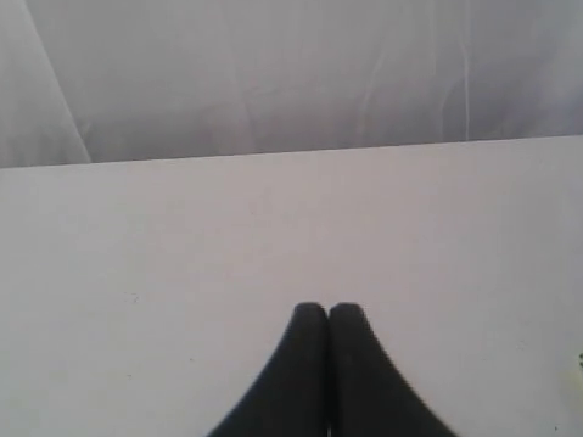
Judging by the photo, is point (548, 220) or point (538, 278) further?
point (548, 220)

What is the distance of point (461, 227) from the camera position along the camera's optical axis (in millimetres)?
638

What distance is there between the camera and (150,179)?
2.660ft

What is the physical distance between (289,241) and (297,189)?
10.9 cm

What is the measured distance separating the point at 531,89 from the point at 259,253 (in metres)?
0.454

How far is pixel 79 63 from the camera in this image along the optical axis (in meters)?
0.855

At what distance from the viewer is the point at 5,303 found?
62.3cm

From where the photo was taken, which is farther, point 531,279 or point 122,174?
point 122,174

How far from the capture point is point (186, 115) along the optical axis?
2.896 feet

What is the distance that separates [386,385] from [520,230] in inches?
22.84

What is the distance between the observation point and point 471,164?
74.0cm

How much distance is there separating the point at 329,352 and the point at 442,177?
0.660 meters

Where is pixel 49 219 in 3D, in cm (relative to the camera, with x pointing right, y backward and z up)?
(-29.5, -75.2, -0.1)

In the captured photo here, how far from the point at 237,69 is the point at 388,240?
355mm

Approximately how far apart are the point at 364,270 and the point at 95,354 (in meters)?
0.258

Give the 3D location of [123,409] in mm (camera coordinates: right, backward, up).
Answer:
(-132, -493, -150)

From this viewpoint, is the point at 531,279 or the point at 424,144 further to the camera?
the point at 424,144

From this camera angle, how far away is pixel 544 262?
574 millimetres

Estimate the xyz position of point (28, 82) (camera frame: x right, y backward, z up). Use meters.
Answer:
(-0.377, -0.879, 0.197)

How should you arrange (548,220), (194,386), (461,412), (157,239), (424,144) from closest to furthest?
(461,412)
(194,386)
(548,220)
(157,239)
(424,144)

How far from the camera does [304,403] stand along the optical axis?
0.081 meters

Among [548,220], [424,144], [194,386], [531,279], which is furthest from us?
[424,144]

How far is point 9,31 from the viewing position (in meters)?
0.839
